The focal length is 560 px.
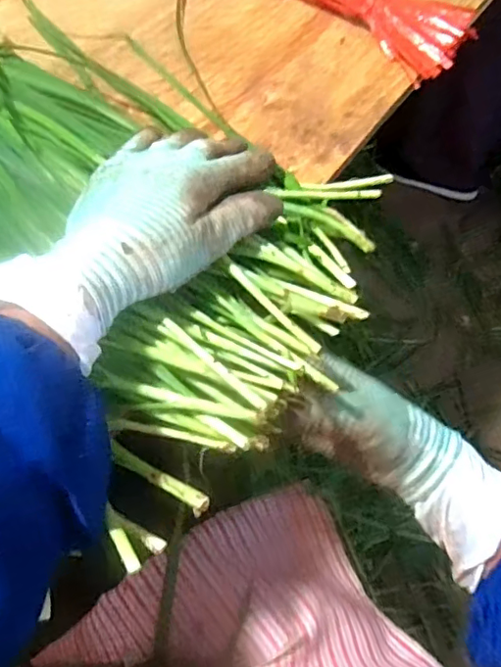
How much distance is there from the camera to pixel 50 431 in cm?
22.3

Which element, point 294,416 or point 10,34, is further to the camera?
point 10,34

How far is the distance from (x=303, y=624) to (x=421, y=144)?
1.006m

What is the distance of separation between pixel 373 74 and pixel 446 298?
0.694 metres

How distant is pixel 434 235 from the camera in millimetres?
1165

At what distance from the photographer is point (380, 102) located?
43.1cm

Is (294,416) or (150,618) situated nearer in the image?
(294,416)

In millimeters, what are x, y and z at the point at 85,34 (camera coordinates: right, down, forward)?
(-143, -259, 460)

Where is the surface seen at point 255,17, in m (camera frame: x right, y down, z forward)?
(0.004, -0.287, 0.478)

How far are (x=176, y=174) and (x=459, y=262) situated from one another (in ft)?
3.250

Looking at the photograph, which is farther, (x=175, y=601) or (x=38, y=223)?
(x=175, y=601)

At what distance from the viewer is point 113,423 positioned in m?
0.288

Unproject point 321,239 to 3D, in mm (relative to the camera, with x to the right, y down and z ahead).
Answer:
(45, -60, 348)

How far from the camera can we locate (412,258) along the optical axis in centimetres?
110.4

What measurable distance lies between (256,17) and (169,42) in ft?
0.283

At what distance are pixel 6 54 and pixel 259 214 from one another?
26.4cm

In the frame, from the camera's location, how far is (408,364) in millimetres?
1000

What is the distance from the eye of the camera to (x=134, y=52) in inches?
17.82

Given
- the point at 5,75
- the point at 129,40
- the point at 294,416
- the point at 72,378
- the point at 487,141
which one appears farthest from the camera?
the point at 487,141

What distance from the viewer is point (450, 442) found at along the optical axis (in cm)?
35.2

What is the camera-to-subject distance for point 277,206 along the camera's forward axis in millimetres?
324

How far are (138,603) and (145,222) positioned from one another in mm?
274

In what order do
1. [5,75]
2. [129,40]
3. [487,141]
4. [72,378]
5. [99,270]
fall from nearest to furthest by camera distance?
[72,378] → [99,270] → [5,75] → [129,40] → [487,141]
